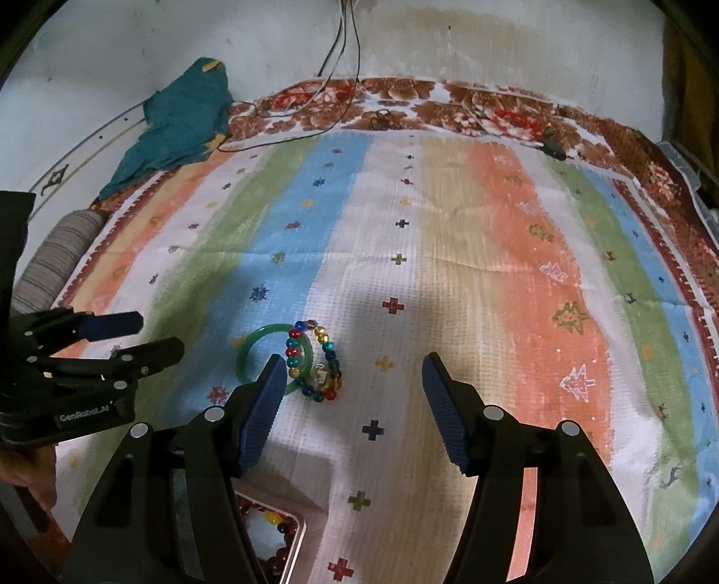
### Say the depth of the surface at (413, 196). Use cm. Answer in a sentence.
Seen from the camera, the surface at (413, 196) lies at a depth of 36.8 centimetres.

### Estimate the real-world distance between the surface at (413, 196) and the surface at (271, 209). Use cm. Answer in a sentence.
The vector from the surface at (413, 196) to the surface at (271, 209) has a length of 20.8 centimetres.

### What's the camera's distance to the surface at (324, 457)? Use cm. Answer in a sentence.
From the viewpoint of this photo, the surface at (324, 457) is 17.9 centimetres away.

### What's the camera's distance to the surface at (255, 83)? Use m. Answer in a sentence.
From the lens, the surface at (255, 83) is about 0.733 metres away.

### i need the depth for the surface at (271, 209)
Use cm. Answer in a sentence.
The surface at (271, 209) lies at roughly 38.4 centimetres from the camera.

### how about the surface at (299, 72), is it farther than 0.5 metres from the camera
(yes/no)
yes

